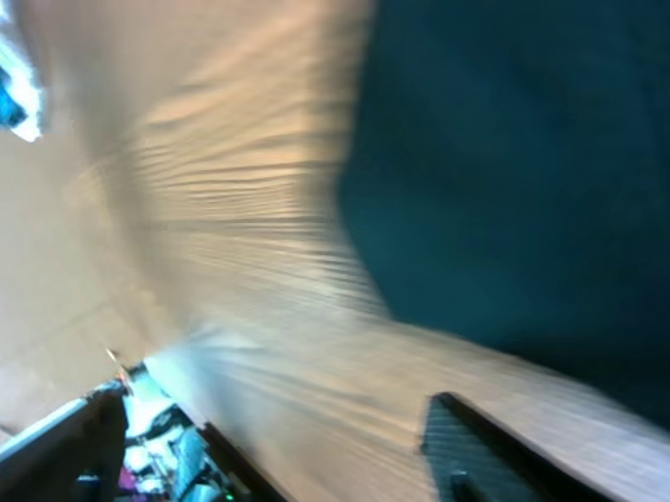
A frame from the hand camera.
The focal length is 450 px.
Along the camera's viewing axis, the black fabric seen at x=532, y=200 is 10.3 centimeters out.
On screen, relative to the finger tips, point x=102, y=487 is lower.
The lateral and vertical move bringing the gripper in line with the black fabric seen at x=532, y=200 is 5.9 centimeters right and 3.8 centimeters up.
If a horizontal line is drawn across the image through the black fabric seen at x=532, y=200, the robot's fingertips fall below it.
